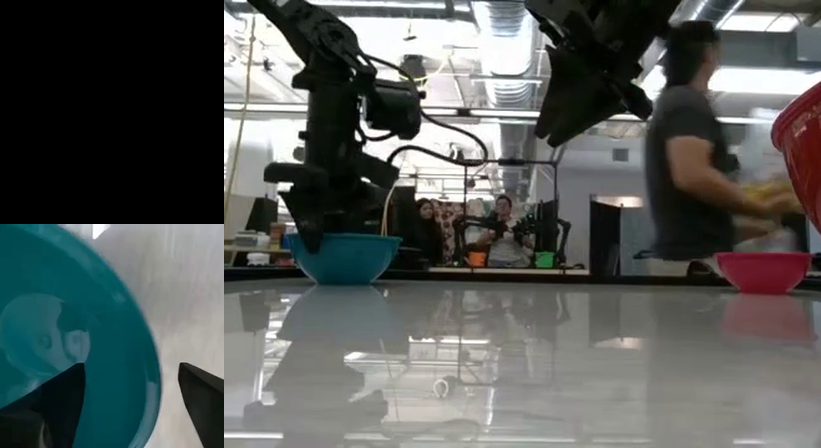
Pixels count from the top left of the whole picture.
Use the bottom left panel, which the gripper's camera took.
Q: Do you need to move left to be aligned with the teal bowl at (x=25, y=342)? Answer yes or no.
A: Yes.
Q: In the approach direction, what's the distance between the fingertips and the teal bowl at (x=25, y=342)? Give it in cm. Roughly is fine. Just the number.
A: 4
